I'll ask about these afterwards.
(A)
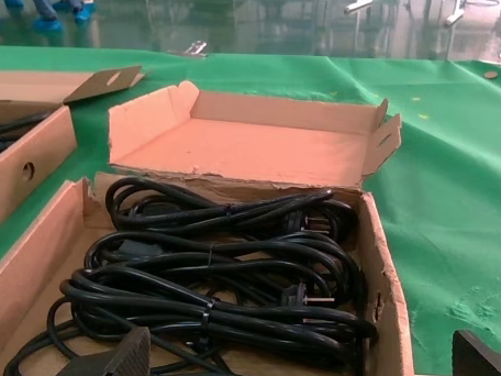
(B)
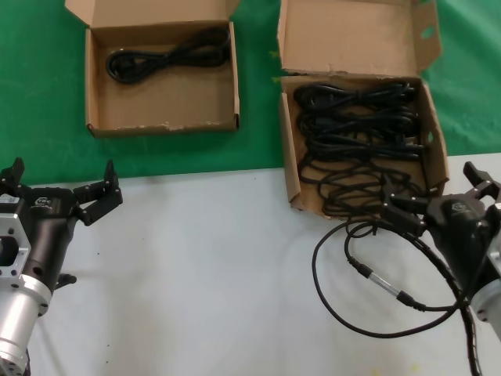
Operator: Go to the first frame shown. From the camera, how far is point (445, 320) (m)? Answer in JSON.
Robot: {"value_m": 0.28}
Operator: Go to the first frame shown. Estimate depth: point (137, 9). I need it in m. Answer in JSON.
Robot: {"value_m": 3.69}
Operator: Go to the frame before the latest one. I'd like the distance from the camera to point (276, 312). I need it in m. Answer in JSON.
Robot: {"value_m": 0.26}
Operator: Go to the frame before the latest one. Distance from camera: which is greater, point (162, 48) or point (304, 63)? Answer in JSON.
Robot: {"value": "point (162, 48)"}
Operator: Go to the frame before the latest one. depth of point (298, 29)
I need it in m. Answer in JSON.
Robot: {"value_m": 3.07}
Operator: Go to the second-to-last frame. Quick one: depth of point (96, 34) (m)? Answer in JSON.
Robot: {"value_m": 3.19}
